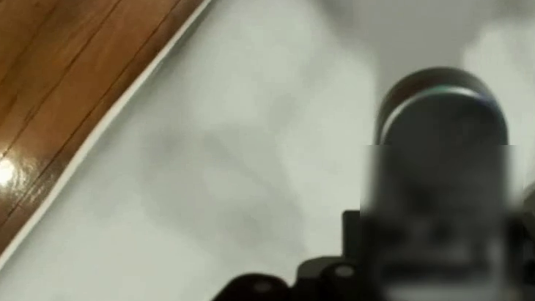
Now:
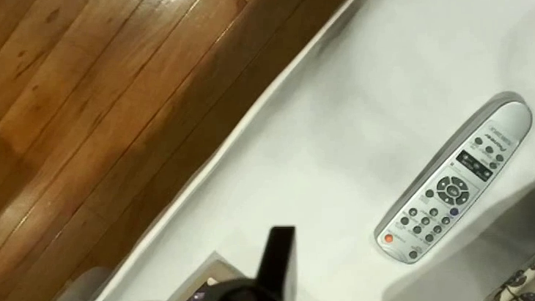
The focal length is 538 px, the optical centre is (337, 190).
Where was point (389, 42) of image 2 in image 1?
[237, 69]
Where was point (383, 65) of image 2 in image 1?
[231, 99]
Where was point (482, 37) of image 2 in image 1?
[363, 65]
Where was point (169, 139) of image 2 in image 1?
hidden
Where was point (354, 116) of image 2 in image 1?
[196, 163]
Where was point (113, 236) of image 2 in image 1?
hidden
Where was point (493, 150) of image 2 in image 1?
hidden
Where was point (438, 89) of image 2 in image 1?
[306, 132]
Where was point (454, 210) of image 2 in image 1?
hidden
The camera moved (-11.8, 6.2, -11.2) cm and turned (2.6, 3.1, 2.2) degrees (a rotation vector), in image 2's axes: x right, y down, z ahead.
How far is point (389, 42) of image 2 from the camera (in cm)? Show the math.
Match in image 1: (237, 69)
Lens distortion: small
Corrected for the turn = (237, 69) rotated by (-2.6, -3.1, -2.2) degrees = (203, 98)
Shift in x = 203 - 389 = -186 px
Pixels from centre = 203 - 337 = -134 px
Depth = (focal length * move right - pixels from centre * move ahead) / shift = (538 * (-11.8) - (-134) * (-11.2)) / (-186) = (-6348.4 - 1500.8) / (-186) = -7849.2 / (-186) = 42.2 cm
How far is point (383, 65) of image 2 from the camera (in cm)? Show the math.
Match in image 1: (231, 99)
Lens distortion: small
Corrected for the turn = (231, 99) rotated by (-2.6, -3.1, -2.2) degrees = (198, 128)
Shift in x = 198 - 383 = -185 px
Pixels from centre = 198 - 337 = -139 px
Depth = (focal length * move right - pixels from centre * move ahead) / shift = (538 * (-11.8) - (-139) * (-11.2)) / (-185) = (-6348.4 - 1556.8) / (-185) = -7905.2 / (-185) = 42.7 cm
